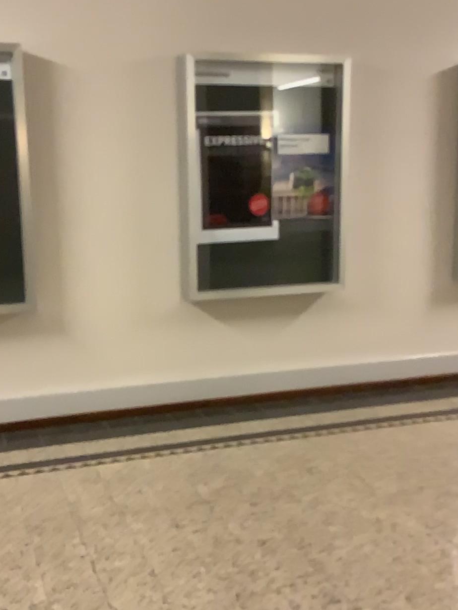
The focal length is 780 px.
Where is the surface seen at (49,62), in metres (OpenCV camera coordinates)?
(-1.03, -1.39, 4.39)

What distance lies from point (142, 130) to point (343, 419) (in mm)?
2139

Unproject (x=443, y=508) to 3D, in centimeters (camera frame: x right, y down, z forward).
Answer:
(96, 91, 352)

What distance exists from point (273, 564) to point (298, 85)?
3033 millimetres

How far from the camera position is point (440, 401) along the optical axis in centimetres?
501

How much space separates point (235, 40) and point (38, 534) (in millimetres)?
3139

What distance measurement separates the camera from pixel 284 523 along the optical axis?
3382 millimetres

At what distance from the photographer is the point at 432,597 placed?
9.16 feet

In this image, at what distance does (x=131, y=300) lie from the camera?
4.82 m

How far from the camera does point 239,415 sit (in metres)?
4.84

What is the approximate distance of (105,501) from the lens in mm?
3604

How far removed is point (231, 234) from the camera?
16.0 feet

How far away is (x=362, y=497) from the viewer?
3.64 metres

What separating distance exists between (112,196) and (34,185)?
1.55 ft

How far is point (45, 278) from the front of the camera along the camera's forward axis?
15.0ft

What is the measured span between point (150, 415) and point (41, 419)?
66cm

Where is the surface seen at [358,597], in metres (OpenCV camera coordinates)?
(0.46, 1.04, 2.79)
